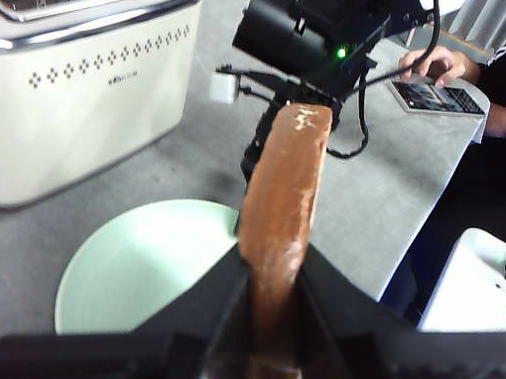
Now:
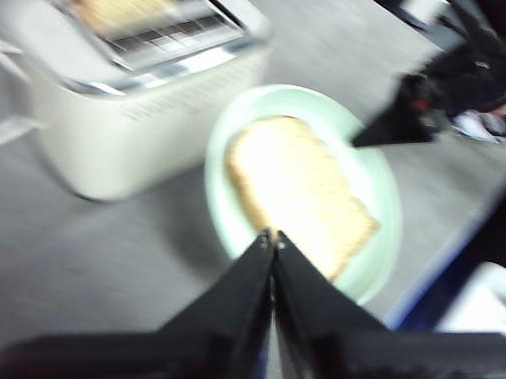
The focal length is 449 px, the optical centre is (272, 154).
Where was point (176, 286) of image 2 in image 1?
[113, 297]
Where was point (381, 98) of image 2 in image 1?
hidden
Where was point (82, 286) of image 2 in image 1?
out of view
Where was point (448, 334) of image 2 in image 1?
on the gripper
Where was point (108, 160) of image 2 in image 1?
[7, 146]
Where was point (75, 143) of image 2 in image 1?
out of view
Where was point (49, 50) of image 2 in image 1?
out of view
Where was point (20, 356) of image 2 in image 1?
on the gripper
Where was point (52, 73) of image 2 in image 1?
out of view
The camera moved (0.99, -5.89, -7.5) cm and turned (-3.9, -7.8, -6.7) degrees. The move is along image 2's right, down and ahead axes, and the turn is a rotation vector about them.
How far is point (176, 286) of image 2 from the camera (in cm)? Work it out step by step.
Same point in image 1: (113, 297)
Lens distortion: small
Without the rotation = (113, 297) rotated by (3.9, 7.8, 6.7) degrees = (168, 244)
Parallax in y = 244 − 286 = -42 px
Pixels from centre = 244 − 154 = 90 px
Depth = (focal length × move down − pixels from centre × move ahead) / parallax = (449 × (-5.89) − 90 × (-7.5)) / (-42) = (-2644.61 − (-675)) / (-42) = -1969.61 / (-42) = 46.9 cm
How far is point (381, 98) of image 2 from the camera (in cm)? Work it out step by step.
Same point in image 1: hidden, so can't triangulate
Depth by eye ≈ 79.8 cm
